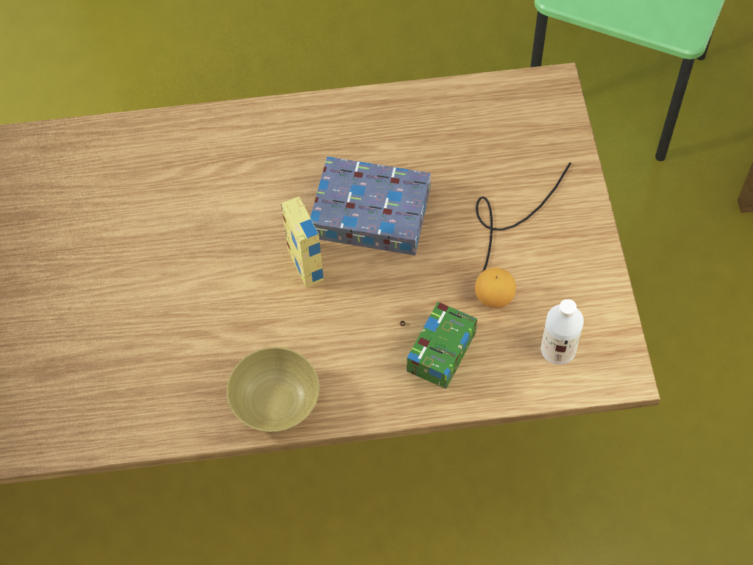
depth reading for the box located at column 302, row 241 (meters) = 2.5
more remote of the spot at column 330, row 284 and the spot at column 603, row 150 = spot at column 603, row 150
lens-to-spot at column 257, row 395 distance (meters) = 2.5
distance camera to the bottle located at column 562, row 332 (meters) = 2.4
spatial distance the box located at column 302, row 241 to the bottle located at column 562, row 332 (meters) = 0.5
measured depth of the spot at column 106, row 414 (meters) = 2.5
